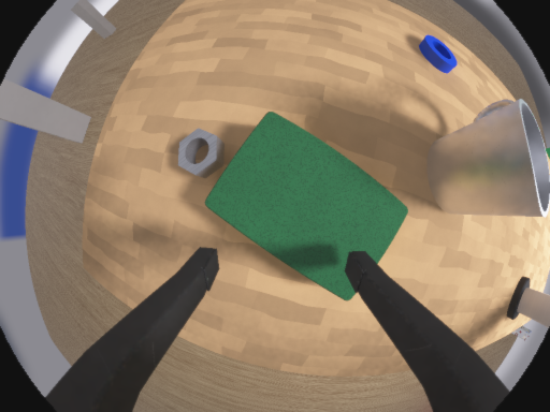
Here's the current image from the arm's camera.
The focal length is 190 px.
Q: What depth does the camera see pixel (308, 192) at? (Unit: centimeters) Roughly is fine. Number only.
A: 11
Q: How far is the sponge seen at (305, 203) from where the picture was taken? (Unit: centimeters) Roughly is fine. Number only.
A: 11
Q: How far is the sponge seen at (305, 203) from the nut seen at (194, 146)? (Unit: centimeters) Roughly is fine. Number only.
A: 10
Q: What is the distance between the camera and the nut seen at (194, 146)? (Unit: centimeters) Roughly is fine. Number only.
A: 13
